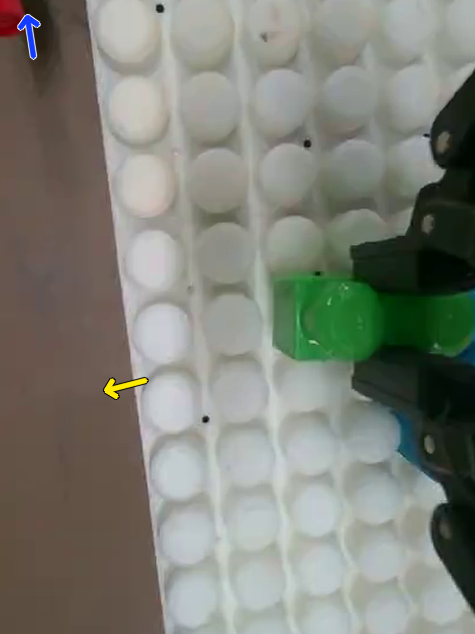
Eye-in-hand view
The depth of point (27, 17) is 20.1 centimetres.
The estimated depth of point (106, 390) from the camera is 23.3 centimetres.
